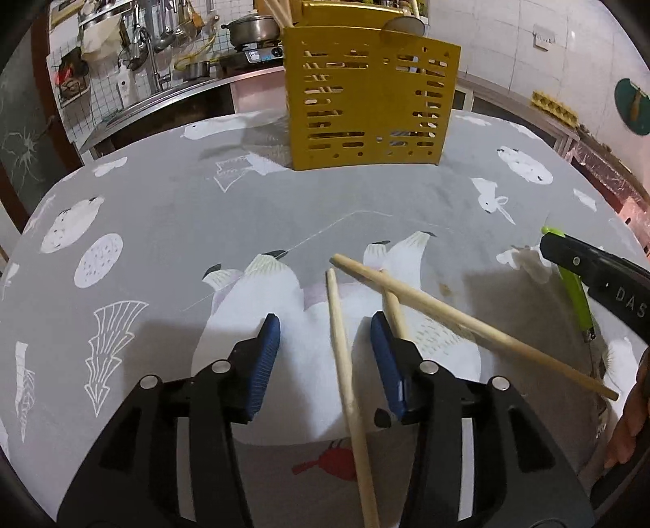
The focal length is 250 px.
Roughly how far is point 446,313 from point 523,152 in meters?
0.354

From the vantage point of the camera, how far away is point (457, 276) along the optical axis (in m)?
0.138

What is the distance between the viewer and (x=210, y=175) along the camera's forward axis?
0.697ft

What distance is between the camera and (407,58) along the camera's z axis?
0.146 meters

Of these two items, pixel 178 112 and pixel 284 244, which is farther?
pixel 178 112

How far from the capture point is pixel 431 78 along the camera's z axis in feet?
0.528

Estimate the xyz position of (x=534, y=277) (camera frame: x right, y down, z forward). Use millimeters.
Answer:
(154, 14, 136)

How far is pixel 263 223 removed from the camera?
0.170 m

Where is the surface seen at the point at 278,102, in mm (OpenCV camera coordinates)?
(-208, -698, 951)

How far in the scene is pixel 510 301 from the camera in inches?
4.93

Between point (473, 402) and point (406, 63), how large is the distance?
8.83 inches

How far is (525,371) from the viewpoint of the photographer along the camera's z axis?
96 mm

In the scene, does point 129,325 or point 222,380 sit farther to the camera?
point 129,325

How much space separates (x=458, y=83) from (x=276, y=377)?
135.0cm

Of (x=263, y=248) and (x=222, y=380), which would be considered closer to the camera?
(x=222, y=380)

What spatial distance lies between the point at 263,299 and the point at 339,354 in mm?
50

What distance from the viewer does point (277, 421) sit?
91 millimetres

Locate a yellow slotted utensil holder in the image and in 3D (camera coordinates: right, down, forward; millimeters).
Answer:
(368, 108), at (36, -125, 181)
